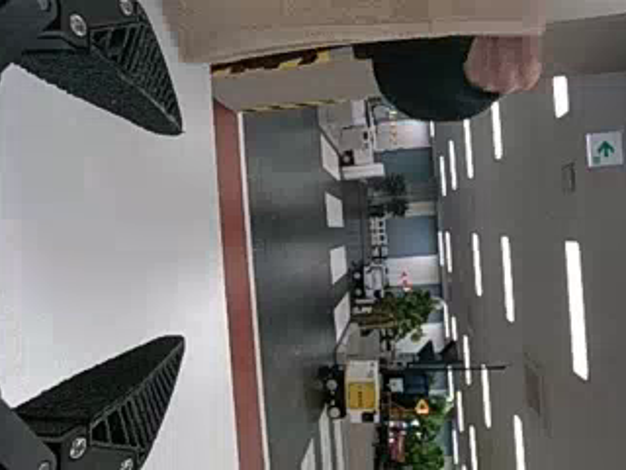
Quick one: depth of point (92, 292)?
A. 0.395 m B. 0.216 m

A

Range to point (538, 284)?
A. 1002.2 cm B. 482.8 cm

B

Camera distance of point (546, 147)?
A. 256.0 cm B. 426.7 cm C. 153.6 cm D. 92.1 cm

B

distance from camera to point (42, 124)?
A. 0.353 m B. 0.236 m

A

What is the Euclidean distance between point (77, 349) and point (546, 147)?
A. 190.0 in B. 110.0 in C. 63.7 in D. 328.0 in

A

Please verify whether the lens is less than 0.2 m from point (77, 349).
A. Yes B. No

B

